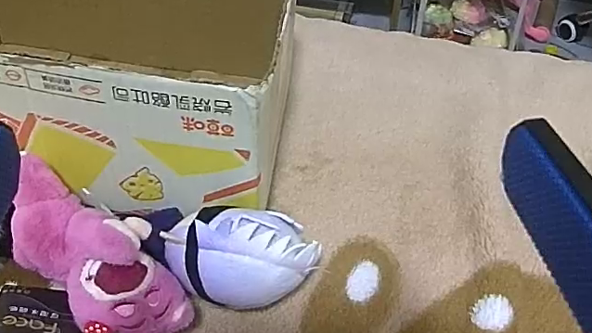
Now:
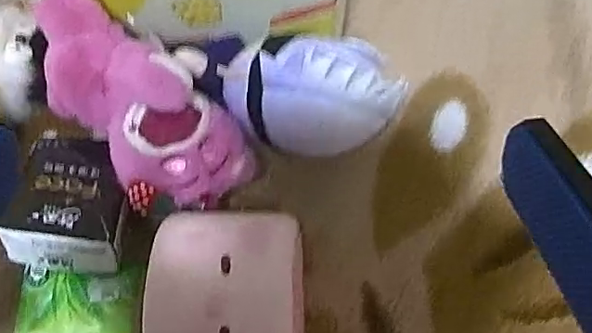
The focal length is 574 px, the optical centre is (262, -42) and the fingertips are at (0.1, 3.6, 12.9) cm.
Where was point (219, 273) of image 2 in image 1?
out of view
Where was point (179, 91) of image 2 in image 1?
[129, 249]
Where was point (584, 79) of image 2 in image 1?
[484, 235]
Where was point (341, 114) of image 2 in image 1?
[266, 270]
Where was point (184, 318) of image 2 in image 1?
out of view
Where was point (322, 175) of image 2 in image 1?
[251, 324]
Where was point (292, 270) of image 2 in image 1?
out of view
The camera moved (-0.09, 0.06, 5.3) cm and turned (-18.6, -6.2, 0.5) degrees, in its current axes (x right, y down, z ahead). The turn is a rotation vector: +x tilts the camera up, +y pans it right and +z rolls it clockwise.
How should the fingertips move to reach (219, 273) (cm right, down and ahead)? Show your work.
In image 1: out of view, so can't triangulate
Depth by eye ≈ 17.3 cm
Right of the camera ≈ -1.4 cm
Down from the camera ≈ 10.7 cm
Offset = (right, down, depth) - fingertips = (-1.4, 10.7, 17.3) - (0.1, 3.6, 12.9) = (-1.5, 7.1, 4.4) cm
Between the fingers? no
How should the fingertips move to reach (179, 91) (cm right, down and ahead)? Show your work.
In image 1: (129, 249)
Lens distortion: too large to triangulate
Depth by eye ≈ 20.5 cm
Right of the camera ≈ -3.0 cm
Down from the camera ≈ 4.9 cm
Offset = (right, down, depth) - fingertips = (-3.0, 4.9, 20.5) - (0.1, 3.6, 12.9) = (-3.1, 1.3, 7.6) cm
Between the fingers? no
